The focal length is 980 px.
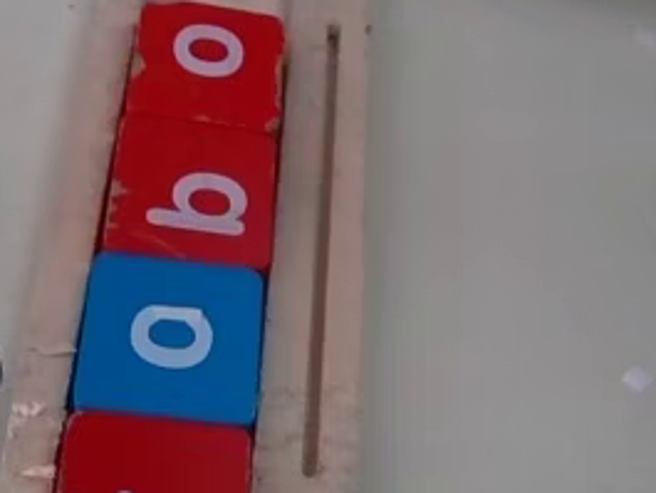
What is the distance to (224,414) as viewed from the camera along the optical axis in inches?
6.12

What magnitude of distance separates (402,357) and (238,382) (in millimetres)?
34

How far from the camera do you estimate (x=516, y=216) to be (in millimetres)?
201

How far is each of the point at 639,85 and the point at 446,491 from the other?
0.108m

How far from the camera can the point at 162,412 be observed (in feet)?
0.503

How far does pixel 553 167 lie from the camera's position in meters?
0.210

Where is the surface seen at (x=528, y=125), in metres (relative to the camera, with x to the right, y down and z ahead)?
(0.042, -0.026, 0.215)

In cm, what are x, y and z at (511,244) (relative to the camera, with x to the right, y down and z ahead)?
(3.6, 0.0, 19.8)

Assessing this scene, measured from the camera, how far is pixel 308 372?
0.551ft

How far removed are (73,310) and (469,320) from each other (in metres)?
0.073

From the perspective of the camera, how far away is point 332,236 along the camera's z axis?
7.24 inches

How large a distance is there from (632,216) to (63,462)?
125 mm

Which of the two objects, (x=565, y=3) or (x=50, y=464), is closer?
(x=50, y=464)

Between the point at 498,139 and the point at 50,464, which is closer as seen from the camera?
the point at 50,464

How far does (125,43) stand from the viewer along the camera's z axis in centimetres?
20.2

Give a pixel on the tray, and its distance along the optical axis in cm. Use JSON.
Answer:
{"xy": [335, 328], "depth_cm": 17.4}

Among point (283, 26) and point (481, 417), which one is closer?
point (481, 417)

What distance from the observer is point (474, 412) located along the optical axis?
0.576ft
